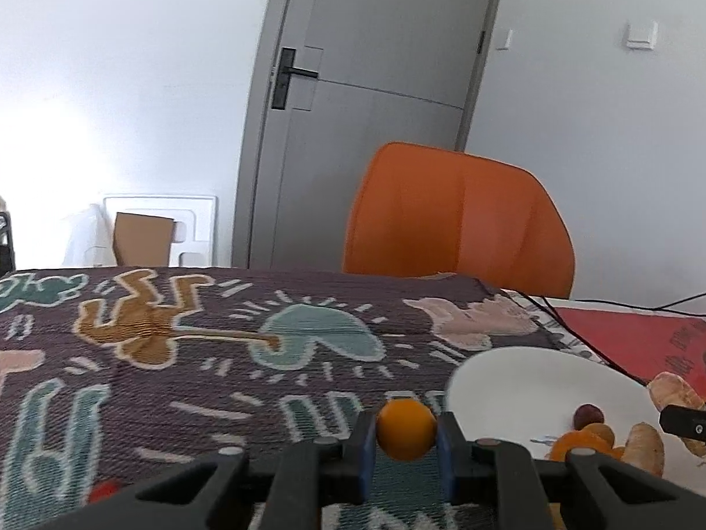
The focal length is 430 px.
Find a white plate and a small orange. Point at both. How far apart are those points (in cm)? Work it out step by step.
White plate: pixel (518, 394), depth ≈ 32.3 cm
Small orange: pixel (405, 425), depth ≈ 13.4 cm
Gap across the image ≈ 8.8 cm
Depth gap = 32.3 - 13.4 = 18.9 cm
Straight-line distance = √(gap across the image² + depth gap²) = √(8.8² + 18.9²) = 20.8 cm
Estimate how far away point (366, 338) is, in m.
0.38
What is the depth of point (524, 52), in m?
1.29
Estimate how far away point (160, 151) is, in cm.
129.0
